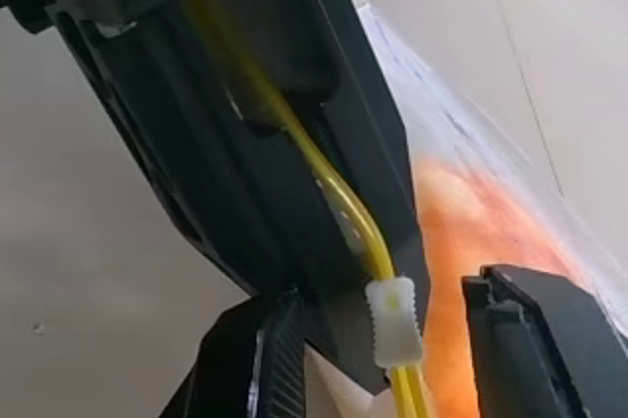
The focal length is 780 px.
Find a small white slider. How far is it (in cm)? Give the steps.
Location: (392, 320)
Endpoints: (389, 278), (400, 368)
Size in the image = sqrt((400 - 389)^2 + (368 - 278)^2) = 91 px
Real size ≈ 1.2 cm
Distance = focal length * real size / size in the image = 780 * 1.2 / 91 = 10.3 cm
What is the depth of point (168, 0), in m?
0.083
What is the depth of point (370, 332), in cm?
11.5
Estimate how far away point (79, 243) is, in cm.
13.1
